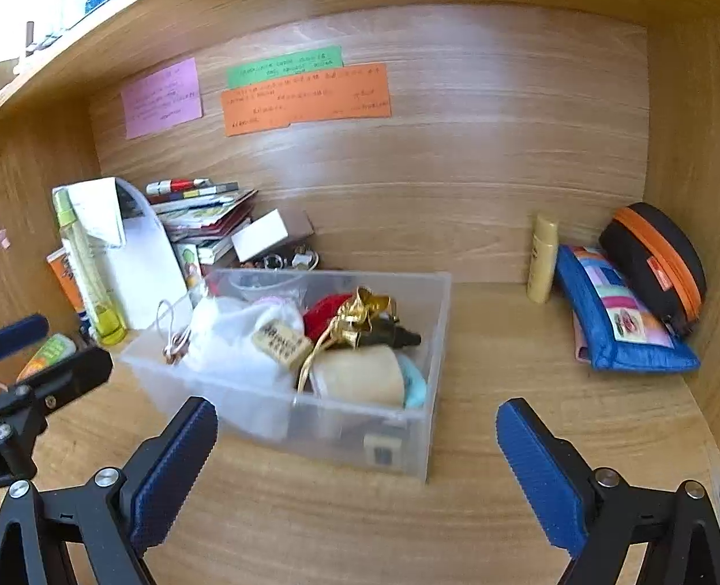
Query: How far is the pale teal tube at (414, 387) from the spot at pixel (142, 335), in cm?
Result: Best guess: 24.1 cm.
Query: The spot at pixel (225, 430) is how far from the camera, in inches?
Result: About 10.4 in from the camera.
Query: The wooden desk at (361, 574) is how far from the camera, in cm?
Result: 16.2 cm.
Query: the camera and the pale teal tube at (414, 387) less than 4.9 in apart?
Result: no
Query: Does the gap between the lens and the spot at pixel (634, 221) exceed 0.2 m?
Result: yes
